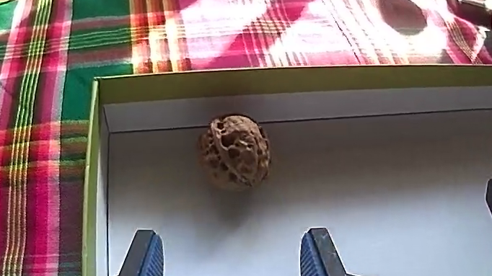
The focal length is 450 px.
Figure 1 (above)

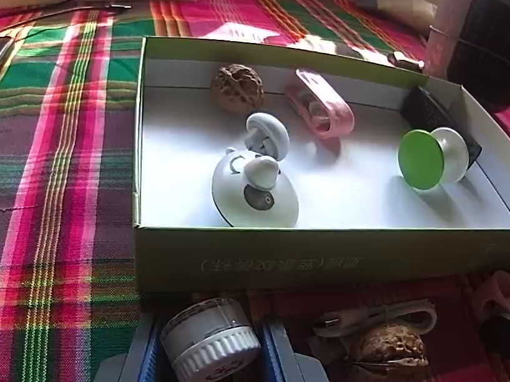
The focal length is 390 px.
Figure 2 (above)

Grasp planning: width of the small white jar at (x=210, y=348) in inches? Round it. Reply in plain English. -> I'd put it at 1 in.
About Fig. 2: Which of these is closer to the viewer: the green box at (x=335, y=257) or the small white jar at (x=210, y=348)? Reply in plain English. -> The small white jar is in front.
